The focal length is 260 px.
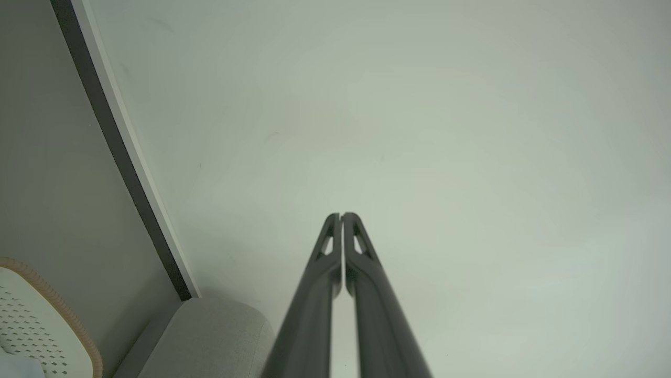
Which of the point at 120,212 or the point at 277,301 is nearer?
the point at 120,212

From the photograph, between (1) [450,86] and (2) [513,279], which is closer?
(1) [450,86]

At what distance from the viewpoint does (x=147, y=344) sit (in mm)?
595

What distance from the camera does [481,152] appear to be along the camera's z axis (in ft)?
1.872

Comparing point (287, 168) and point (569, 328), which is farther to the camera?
point (569, 328)

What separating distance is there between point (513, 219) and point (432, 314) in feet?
1.362

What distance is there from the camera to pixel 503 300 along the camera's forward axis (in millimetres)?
816

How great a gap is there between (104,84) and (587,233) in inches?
47.88

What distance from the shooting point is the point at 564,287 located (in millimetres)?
782

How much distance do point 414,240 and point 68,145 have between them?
2.635ft

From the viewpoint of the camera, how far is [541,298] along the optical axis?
0.810 m

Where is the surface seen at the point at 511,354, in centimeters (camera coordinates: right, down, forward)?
(69.3, 61.2, 97.5)

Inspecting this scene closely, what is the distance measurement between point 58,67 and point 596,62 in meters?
1.037

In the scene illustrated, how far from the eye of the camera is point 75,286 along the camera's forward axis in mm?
485

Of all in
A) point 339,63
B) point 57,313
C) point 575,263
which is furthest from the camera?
point 575,263

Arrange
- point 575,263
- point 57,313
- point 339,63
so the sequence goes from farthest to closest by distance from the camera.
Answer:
point 575,263, point 339,63, point 57,313

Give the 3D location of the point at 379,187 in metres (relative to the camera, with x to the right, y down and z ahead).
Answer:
(0.104, -0.030, 0.617)

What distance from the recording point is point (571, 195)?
0.616 m

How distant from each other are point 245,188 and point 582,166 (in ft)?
2.636

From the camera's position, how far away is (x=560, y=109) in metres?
0.519

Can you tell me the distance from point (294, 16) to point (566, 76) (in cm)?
54.0

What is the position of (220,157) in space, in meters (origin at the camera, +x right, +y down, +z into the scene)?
(-0.264, -0.096, 0.582)

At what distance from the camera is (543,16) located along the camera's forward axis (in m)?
0.438
